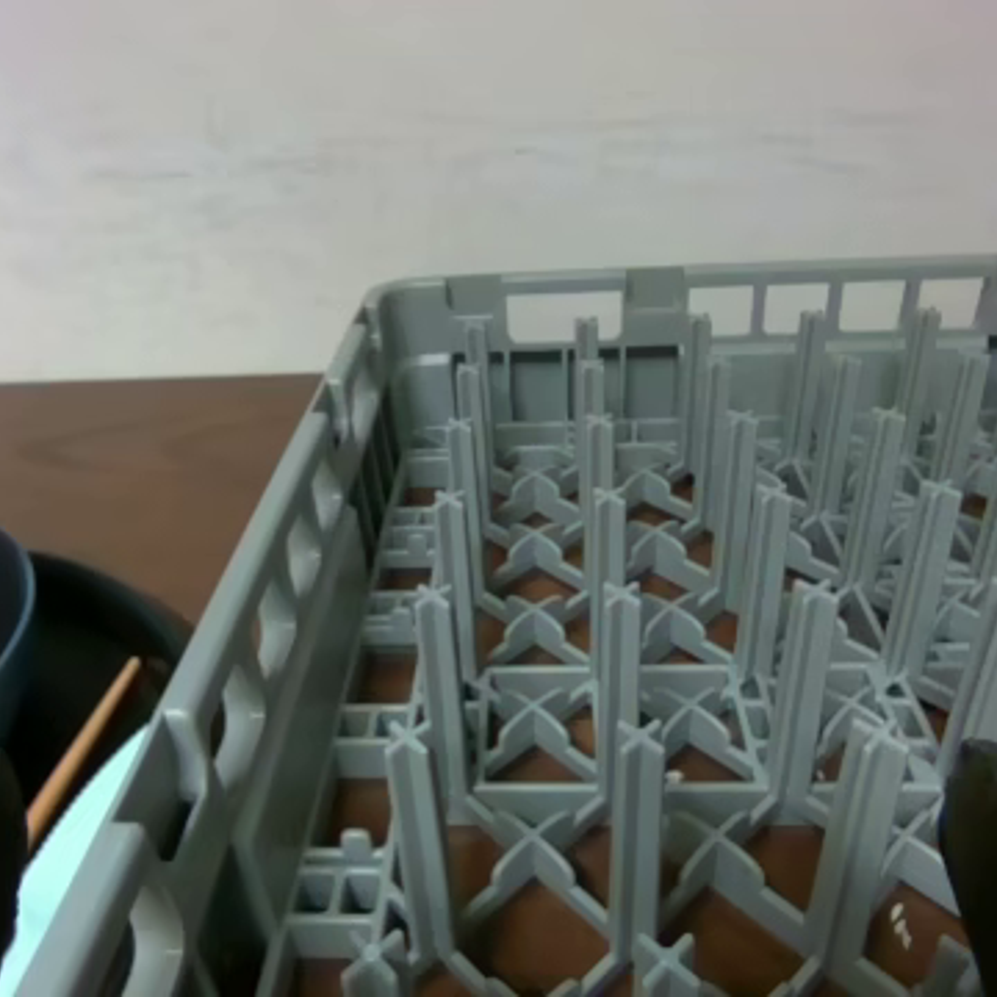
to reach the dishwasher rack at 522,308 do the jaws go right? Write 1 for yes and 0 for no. 1
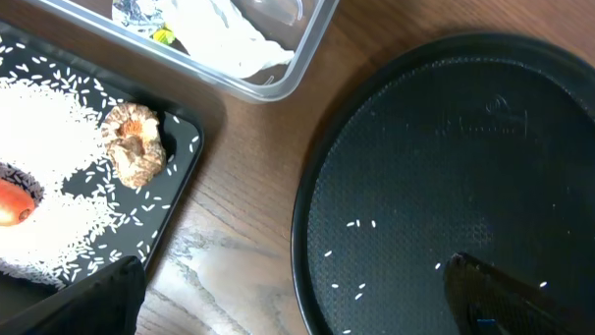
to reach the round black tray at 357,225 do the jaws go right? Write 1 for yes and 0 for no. 1
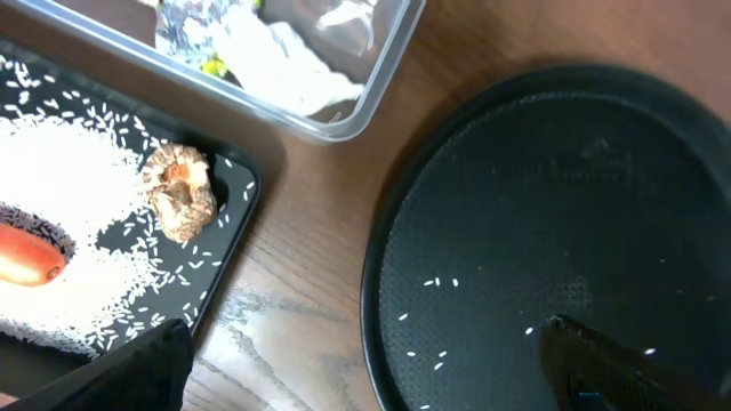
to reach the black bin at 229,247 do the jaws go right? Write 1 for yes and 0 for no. 0
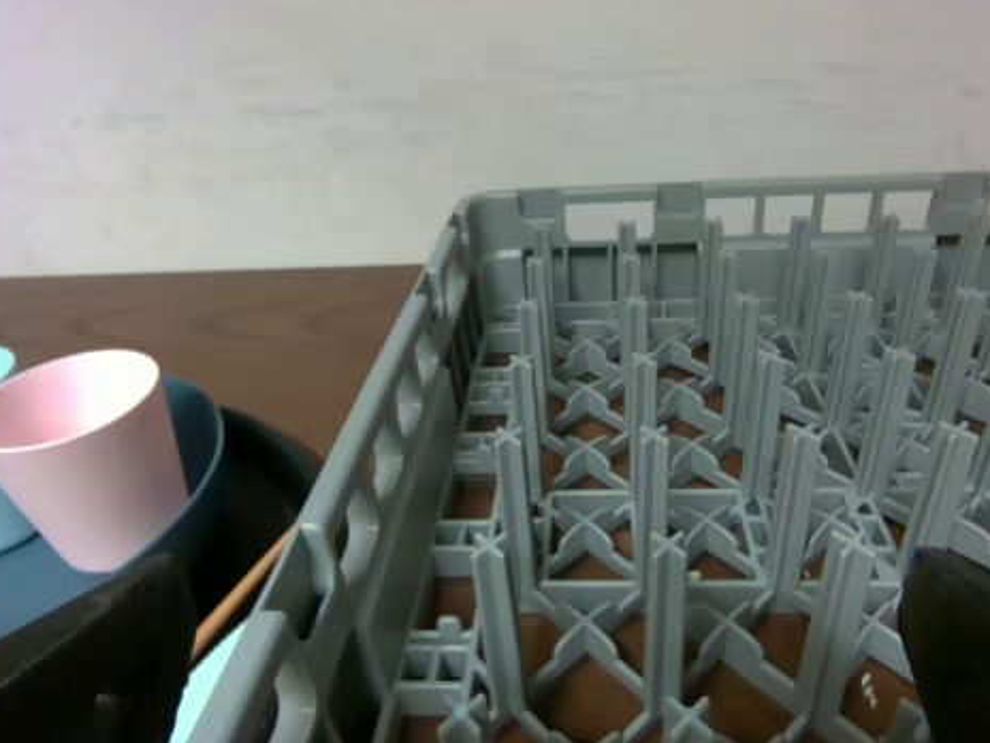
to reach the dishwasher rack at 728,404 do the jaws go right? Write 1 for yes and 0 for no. 1
